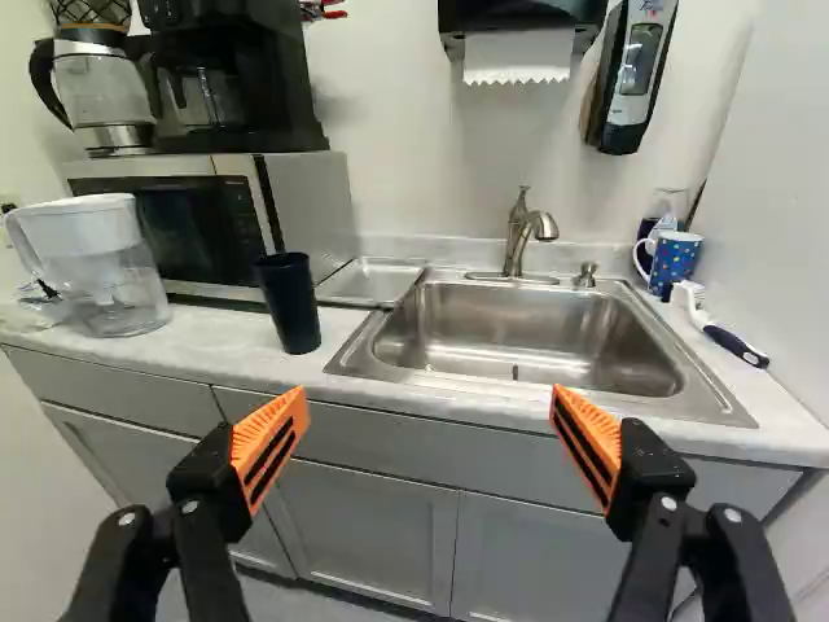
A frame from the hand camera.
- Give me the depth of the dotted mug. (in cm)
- 69.7 cm
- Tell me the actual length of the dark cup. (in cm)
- 18.1 cm
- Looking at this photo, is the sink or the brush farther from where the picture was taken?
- the sink
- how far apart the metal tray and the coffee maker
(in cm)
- 53.5 cm
